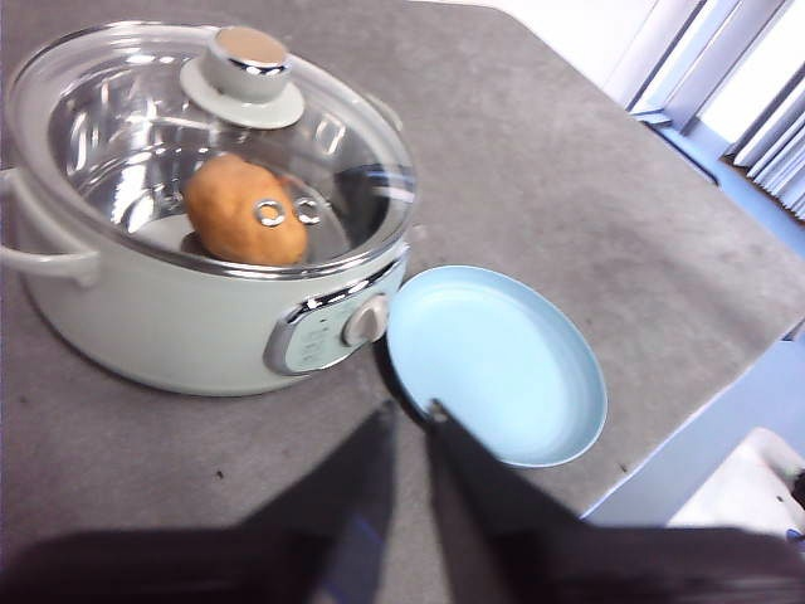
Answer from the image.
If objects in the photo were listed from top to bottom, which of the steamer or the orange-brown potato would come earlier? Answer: the orange-brown potato
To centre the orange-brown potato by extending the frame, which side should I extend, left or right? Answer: left
